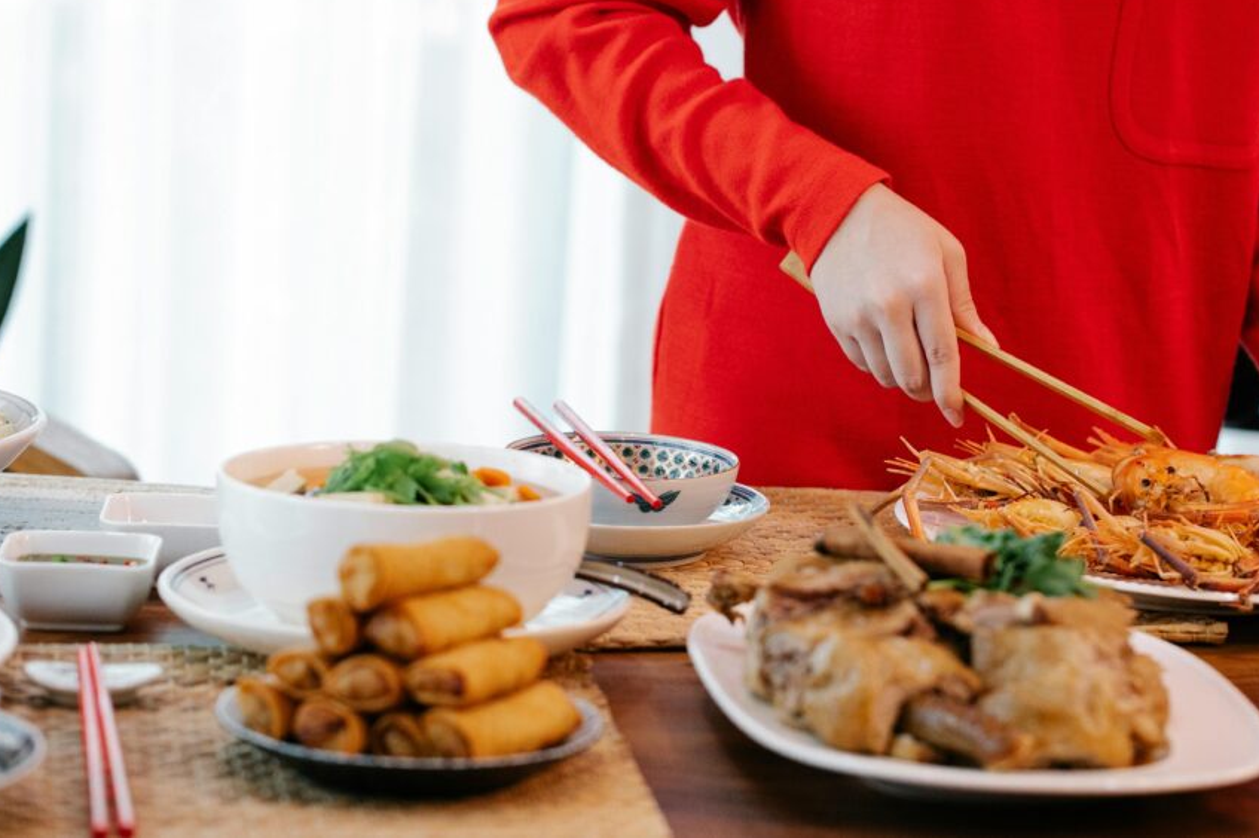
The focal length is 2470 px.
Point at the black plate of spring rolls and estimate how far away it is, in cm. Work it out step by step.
Pixel: (409, 767)
Edge pixels: (220, 724), (596, 739)
Size in the image = √((596 - 220)² + (739 - 724)²) = 376 px
Physical size ≈ 17.4 cm
Distance = focal length · physical size / size in the image = 2470 · 17.4 / 376 = 114.3 cm
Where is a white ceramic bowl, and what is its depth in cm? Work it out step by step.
Pixel: (324, 526)
Edge pixels: (222, 526), (586, 523)
Size in the image = √((586 - 222)² + (526 - 523)²) = 364 px
Physical size ≈ 18.3 cm
Distance = focal length · physical size / size in the image = 2470 · 18.3 / 364 = 124.2 cm
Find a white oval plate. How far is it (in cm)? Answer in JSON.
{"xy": [949, 782], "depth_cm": 113.7}
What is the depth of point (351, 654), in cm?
115.1
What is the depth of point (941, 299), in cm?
165.1
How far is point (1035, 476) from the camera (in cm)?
174.0
